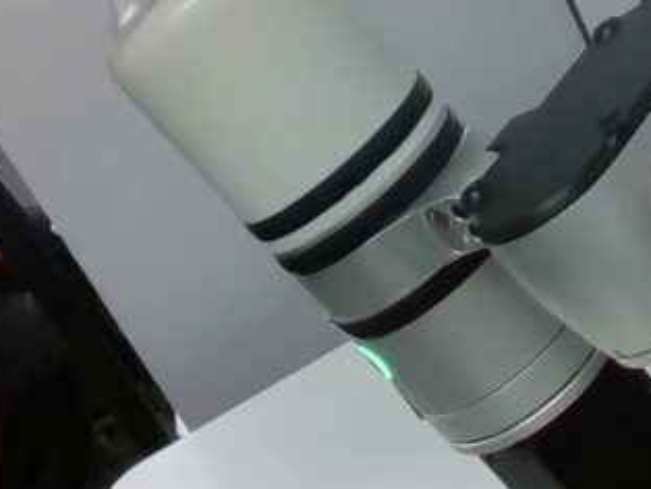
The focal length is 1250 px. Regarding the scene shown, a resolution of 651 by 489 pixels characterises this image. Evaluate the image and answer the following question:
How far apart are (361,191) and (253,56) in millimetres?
42

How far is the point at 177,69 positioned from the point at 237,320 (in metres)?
0.62

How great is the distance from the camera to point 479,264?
12.14 inches

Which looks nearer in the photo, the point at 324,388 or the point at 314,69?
the point at 314,69

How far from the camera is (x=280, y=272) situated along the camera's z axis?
90.4 centimetres

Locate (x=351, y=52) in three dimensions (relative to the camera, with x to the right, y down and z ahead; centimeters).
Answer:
(0.6, -4.8, 31.4)

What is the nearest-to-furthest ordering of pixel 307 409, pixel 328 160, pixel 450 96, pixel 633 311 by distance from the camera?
pixel 633 311 → pixel 328 160 → pixel 307 409 → pixel 450 96

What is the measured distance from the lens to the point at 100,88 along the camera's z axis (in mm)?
842

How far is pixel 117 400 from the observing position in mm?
1367

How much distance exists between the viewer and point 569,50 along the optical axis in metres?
0.88

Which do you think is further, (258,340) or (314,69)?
(258,340)

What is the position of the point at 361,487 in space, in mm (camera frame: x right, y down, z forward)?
(18, 123, 638)

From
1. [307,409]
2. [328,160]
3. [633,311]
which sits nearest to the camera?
[633,311]

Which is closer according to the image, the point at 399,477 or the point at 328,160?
the point at 328,160

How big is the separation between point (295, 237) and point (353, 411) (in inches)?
16.11

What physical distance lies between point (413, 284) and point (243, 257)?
0.59 m

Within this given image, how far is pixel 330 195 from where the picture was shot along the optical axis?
309 millimetres

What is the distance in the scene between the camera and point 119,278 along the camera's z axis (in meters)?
0.90

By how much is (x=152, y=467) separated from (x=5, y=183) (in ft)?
1.96

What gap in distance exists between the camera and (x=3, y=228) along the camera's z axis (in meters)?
1.27

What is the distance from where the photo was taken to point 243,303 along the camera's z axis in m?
0.91

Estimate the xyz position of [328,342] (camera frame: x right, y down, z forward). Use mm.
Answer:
(2, 72, 925)

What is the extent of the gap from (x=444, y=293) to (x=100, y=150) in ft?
1.91
